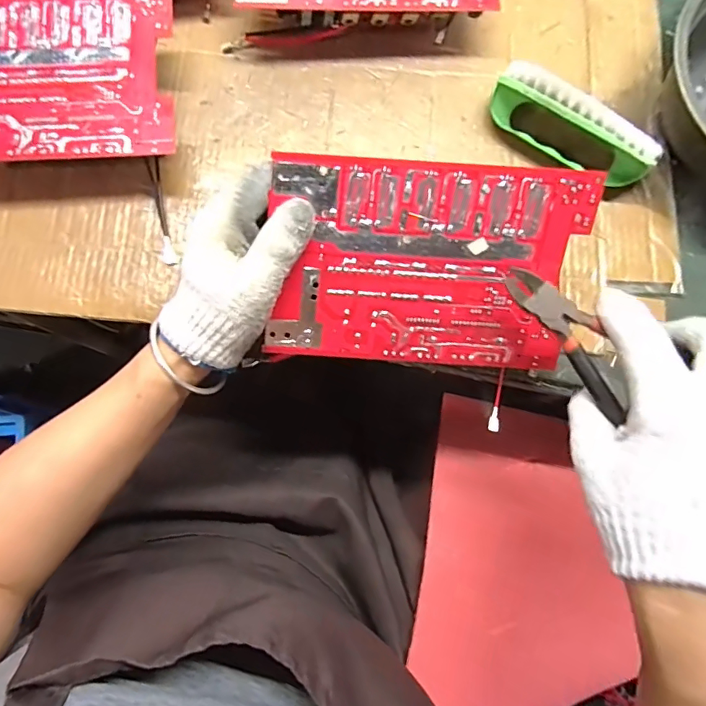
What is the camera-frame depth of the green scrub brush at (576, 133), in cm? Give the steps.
Edge pixels: (497, 80), (650, 171)
Real size across the line of sight ≈ 13.0 cm
Size in pixels = √((650 − 497)² + (171 − 80)²) = 178 px
Focal length ≈ 470 px
Depth = focal length × real size / size in pixels = 470 × 13.0 / 178 = 34.3 cm
